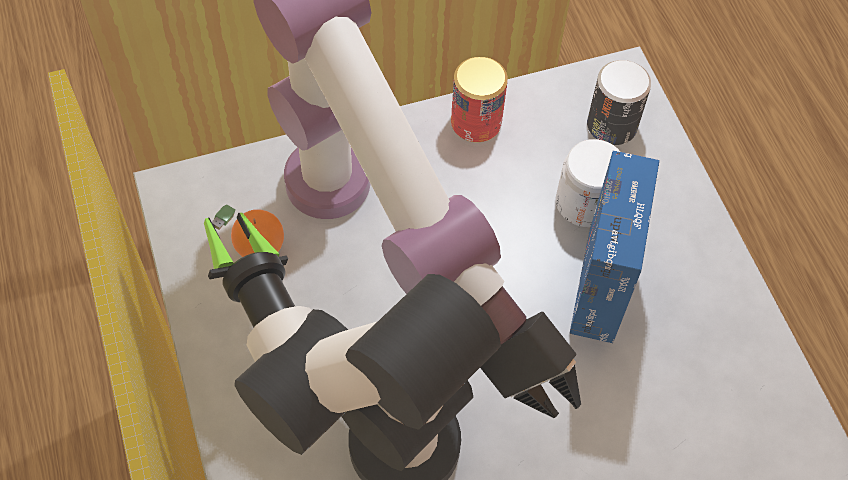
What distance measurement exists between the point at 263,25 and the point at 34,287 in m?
1.221

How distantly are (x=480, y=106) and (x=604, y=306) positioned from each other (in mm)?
340

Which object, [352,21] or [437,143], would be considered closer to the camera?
[352,21]

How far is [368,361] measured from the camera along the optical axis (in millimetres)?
1082

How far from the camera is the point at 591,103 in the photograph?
162.4cm

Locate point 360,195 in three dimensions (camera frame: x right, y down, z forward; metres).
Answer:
(-0.087, -0.061, 1.562)

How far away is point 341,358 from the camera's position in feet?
3.732

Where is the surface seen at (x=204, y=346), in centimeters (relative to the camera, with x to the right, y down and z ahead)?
(-28.4, 13.8, 147.6)

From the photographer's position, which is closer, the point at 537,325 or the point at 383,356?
the point at 383,356

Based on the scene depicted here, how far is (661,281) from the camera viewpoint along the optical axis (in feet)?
5.045

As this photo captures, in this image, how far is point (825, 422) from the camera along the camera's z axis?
1442 mm

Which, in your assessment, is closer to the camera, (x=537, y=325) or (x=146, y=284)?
(x=537, y=325)

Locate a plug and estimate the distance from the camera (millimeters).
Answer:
(223, 216), 1317 millimeters

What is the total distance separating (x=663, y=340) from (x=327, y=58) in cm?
58.8

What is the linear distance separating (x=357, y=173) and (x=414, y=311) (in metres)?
0.508

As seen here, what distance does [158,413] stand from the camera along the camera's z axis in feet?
4.633

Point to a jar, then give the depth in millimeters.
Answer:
(583, 180), 1495 millimeters

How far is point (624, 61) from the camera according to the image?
1.585 metres

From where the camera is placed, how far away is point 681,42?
104.63 inches
